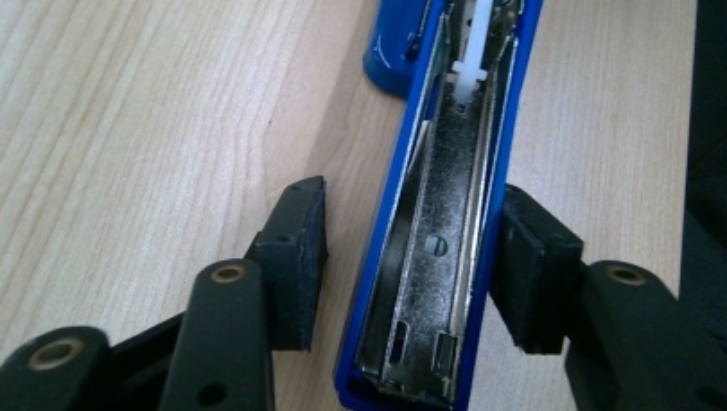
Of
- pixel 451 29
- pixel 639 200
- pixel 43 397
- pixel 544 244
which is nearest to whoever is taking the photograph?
pixel 43 397

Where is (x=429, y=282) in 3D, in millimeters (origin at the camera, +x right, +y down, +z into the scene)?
(13, 15, 78)

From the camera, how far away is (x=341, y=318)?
10.7 cm

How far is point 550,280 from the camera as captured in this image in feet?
0.22

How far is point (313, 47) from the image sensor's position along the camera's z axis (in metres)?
0.12

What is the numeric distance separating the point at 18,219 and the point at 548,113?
0.16 meters

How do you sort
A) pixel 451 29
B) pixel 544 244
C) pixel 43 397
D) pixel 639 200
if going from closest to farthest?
1. pixel 43 397
2. pixel 544 244
3. pixel 451 29
4. pixel 639 200

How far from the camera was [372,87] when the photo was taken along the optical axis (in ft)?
0.40

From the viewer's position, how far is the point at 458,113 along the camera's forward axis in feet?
0.28

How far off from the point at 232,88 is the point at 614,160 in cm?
12.5

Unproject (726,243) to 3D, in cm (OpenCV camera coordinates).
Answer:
(18.7, 1.9, 20.1)

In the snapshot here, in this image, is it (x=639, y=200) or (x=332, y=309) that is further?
(x=639, y=200)

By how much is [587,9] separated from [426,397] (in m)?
0.14

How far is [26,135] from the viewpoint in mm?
106

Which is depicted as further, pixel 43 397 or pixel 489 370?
pixel 489 370

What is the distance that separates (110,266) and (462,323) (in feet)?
0.30

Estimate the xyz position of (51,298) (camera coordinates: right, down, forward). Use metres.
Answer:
(-0.080, 0.024, 0.099)

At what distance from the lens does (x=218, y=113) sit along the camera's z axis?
0.11m

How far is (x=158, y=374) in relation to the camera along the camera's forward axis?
6.3 centimetres

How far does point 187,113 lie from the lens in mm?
113

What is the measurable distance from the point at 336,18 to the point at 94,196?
89 millimetres

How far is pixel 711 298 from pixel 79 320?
0.25m

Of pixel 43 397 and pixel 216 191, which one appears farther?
pixel 216 191
